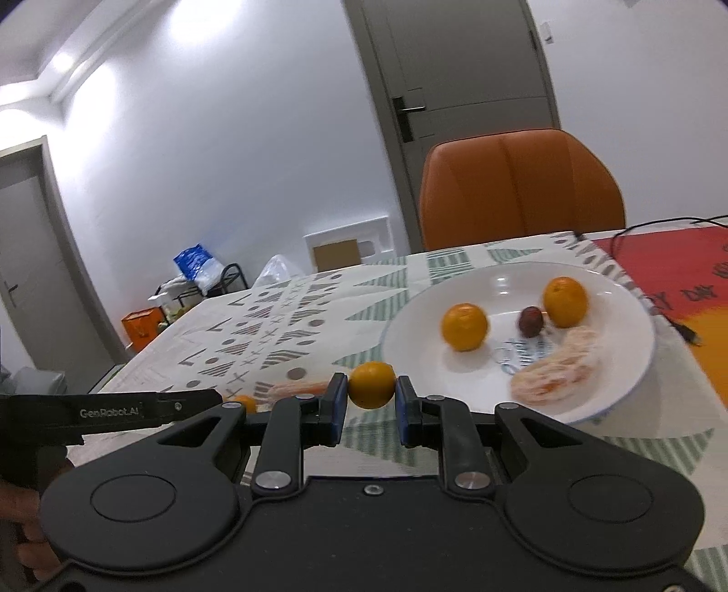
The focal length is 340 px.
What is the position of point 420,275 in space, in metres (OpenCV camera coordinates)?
(0.059, -0.032, 0.428)

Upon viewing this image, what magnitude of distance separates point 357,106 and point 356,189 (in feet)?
1.401

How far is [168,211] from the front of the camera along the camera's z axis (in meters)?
1.824

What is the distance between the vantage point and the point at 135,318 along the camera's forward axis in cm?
208.6

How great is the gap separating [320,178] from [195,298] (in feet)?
3.544

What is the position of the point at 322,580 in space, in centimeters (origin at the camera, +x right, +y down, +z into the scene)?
(-0.7, 3.8, 3.4)

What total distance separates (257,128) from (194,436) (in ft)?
6.060

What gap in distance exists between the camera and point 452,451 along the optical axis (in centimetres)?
6.7

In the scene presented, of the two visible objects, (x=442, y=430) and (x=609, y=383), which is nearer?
(x=442, y=430)

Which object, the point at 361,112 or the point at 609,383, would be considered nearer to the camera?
the point at 609,383

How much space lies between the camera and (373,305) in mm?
392

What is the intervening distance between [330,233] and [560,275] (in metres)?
1.545

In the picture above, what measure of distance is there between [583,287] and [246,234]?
1870 mm

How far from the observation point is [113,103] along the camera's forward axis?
1.497 meters

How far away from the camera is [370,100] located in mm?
1436

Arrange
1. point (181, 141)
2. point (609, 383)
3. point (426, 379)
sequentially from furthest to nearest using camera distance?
1. point (181, 141)
2. point (426, 379)
3. point (609, 383)

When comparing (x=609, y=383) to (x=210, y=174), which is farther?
(x=210, y=174)

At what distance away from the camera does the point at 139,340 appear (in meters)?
2.168

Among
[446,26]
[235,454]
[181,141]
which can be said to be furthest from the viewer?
[181,141]

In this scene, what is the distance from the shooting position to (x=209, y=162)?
1.662 meters

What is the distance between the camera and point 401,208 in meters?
1.657

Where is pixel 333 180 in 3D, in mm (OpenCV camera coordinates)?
(-204, -609, 1648)

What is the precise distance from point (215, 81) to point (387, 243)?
1346mm
